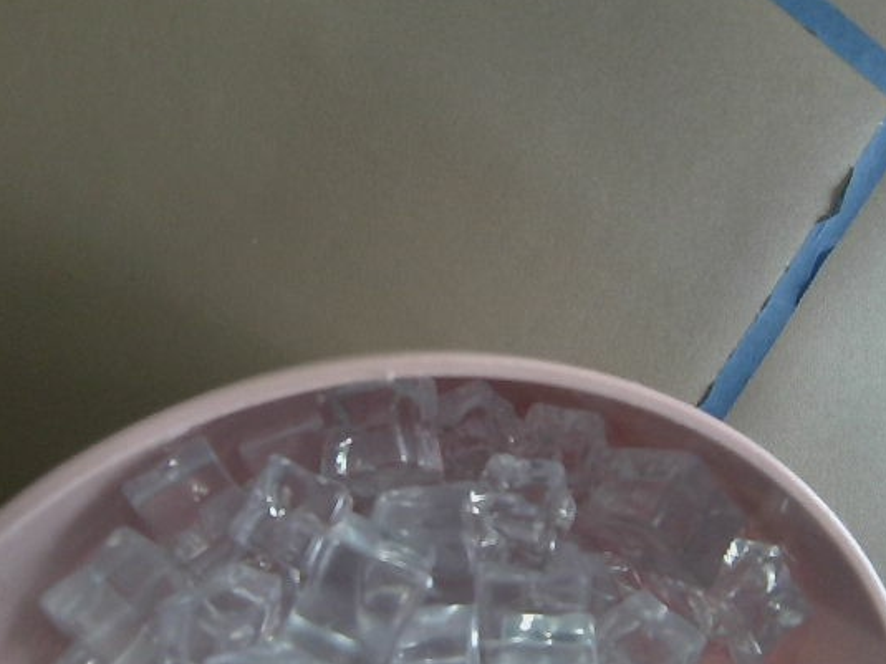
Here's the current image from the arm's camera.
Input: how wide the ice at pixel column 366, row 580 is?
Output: 0.023 m
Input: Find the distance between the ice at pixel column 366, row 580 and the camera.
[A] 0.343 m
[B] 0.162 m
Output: [B]
